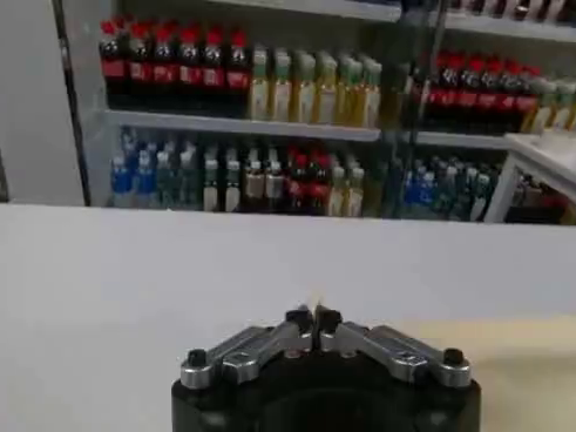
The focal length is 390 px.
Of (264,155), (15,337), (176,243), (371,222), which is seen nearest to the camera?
(15,337)

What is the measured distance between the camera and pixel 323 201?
1.359 metres

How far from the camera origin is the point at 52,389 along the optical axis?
0.271 m

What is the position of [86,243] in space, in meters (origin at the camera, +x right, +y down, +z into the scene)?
(-0.225, 0.031, 0.430)

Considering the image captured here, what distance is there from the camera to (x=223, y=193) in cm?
132.0

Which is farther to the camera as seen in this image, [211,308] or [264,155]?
[264,155]

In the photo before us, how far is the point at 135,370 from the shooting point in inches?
11.53

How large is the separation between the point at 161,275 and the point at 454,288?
12.51 inches

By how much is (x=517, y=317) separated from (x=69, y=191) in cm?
193.1

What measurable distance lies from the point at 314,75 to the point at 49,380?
1126 millimetres

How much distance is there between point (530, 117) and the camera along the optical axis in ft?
4.378

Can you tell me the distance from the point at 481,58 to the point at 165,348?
4.536ft

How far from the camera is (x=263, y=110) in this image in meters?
1.210

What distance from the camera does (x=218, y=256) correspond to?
435mm

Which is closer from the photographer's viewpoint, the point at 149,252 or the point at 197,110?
the point at 149,252

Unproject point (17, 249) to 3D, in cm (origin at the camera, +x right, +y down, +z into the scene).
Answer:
(-28.6, 3.5, 40.7)

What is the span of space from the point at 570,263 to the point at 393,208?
81.1 centimetres

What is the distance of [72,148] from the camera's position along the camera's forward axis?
1.740m

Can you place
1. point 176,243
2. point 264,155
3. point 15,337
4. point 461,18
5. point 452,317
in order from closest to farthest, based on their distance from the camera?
1. point 15,337
2. point 452,317
3. point 176,243
4. point 461,18
5. point 264,155

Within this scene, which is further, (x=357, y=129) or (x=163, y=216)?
(x=357, y=129)

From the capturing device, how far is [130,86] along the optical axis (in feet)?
3.732

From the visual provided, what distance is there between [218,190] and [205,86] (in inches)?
13.36

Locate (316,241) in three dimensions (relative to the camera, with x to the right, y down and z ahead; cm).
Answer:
(3.6, 3.2, 48.8)
